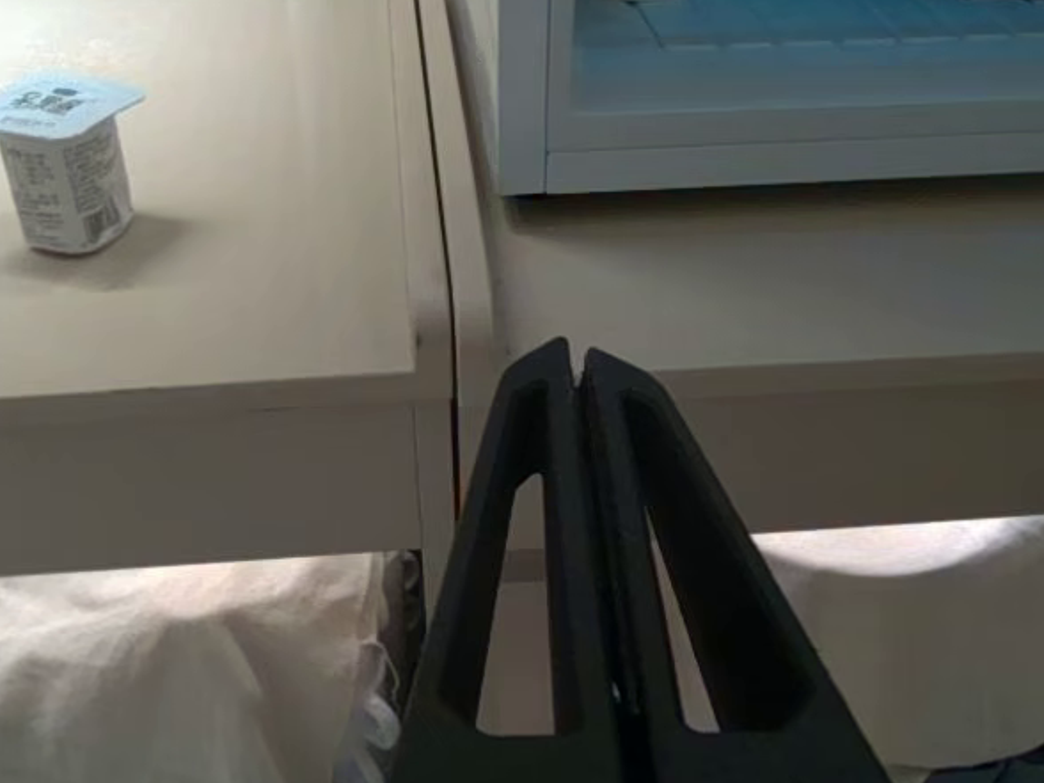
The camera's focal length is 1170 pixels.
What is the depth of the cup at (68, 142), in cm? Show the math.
Physical size ≈ 7.8 cm
Opposite edges: (29, 76), (123, 234)
Apparent size = √((123 - 29)² + (234 - 76)²) = 184 px
Distance = focal length · physical size / apparent size = 1170 · 7.8 / 184 = 49.6 cm
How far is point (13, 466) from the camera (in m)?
0.463
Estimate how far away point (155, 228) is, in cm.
54.3
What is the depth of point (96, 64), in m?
0.707
